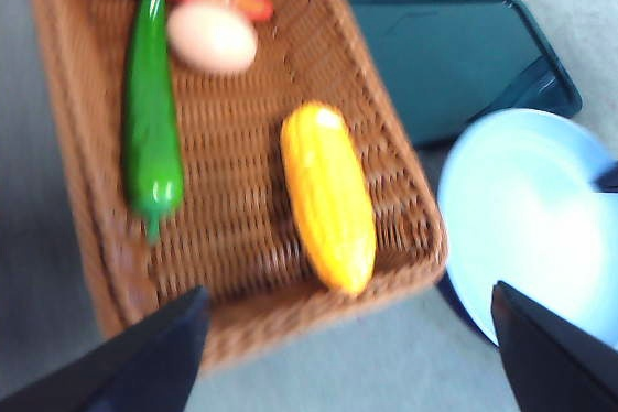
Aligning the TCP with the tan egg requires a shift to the left.
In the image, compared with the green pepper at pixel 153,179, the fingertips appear lower.
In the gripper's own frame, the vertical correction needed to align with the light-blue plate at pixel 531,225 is 120 mm down.
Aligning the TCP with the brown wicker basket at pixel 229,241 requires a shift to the left.
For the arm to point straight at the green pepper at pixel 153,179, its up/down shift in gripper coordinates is 26 mm down.
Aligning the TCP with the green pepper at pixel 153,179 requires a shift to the left.
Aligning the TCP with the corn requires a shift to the left.
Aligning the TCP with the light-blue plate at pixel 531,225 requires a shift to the right.
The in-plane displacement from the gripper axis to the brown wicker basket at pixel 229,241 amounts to 77 mm left and 75 mm down.
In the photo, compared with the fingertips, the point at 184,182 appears higher.
